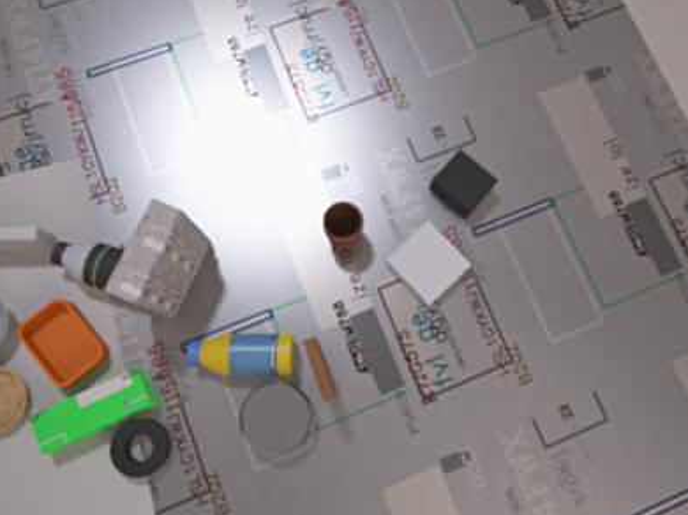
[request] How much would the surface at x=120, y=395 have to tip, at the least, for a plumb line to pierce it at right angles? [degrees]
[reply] About 0 deg.
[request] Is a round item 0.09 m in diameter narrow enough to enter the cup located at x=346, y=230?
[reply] No.
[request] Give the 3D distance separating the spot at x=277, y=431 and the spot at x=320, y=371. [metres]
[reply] About 0.10 m.
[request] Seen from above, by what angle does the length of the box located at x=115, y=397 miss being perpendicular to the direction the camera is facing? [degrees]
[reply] About 25 deg.
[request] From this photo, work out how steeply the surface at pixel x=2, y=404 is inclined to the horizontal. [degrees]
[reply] About 0 deg.
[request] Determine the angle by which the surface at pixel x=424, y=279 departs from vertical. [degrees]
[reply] About 89 deg.
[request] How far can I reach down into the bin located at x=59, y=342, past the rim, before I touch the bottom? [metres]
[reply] About 0.02 m.
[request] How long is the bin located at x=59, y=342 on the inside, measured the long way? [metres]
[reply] About 0.09 m.
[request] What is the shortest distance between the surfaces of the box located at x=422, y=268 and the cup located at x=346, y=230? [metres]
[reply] About 0.04 m.
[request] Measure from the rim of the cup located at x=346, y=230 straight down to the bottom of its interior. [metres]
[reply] About 0.06 m.
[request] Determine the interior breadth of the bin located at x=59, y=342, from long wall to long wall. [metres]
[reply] About 0.06 m.
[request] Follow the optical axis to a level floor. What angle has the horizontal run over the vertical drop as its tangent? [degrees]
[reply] About 12 deg.
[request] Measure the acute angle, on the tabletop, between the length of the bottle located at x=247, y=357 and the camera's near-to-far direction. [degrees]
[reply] About 86 deg.
